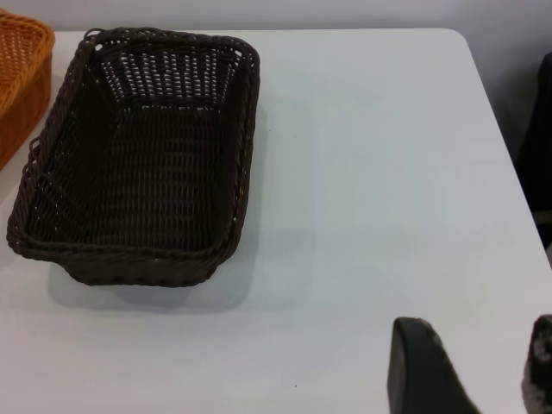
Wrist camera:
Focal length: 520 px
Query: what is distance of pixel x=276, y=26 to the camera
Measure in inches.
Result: 31.0 in
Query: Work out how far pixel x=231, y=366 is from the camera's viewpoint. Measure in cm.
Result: 47.7 cm
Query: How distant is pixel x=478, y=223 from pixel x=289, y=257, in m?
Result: 0.208 m
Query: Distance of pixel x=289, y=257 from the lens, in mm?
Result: 543 mm
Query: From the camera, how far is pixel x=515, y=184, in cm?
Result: 59.9 cm
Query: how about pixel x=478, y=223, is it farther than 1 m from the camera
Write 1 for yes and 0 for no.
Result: 0
